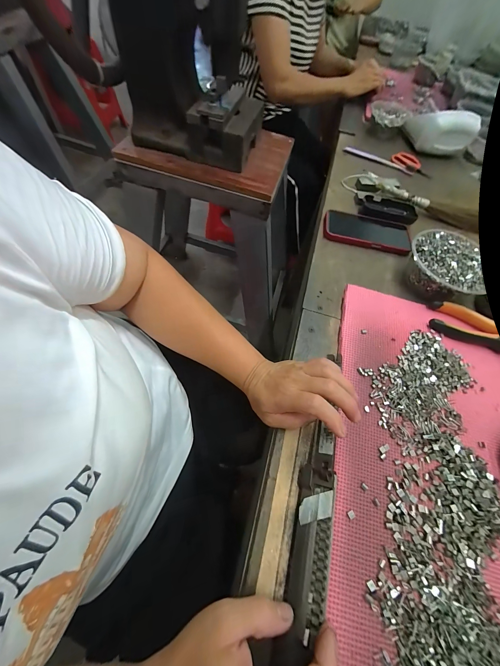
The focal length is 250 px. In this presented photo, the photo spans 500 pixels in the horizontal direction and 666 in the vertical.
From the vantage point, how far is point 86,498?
0.539 feet

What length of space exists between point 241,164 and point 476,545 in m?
0.747

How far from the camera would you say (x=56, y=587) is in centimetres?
16.3

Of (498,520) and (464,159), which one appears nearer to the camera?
(498,520)

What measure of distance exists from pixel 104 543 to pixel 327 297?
1.286 feet

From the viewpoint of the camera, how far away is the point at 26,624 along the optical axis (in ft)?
0.502

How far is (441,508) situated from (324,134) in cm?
183.0

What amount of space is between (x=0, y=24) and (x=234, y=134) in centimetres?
117.0

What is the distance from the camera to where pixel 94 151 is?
1.402 m

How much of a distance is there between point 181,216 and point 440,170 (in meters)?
0.899

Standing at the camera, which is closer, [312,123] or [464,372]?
[464,372]

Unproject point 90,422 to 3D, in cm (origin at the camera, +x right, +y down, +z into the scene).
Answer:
(-10.6, 5.9, 16.5)

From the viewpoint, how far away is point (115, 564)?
295 millimetres

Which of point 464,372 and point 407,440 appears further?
point 464,372

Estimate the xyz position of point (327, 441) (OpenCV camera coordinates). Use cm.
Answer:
(8.5, 11.9, 27.3)

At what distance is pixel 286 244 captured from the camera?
3.732ft

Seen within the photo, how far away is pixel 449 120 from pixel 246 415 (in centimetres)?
84.1

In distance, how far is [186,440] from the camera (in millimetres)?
340

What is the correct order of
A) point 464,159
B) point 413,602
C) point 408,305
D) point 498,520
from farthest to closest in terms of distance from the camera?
point 464,159 → point 408,305 → point 498,520 → point 413,602

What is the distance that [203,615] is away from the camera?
0.199 meters

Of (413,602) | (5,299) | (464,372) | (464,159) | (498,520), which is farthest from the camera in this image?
(464,159)

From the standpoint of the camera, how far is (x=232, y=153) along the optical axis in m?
0.576

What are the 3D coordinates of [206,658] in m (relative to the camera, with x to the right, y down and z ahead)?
(-0.030, 0.228, 0.174)
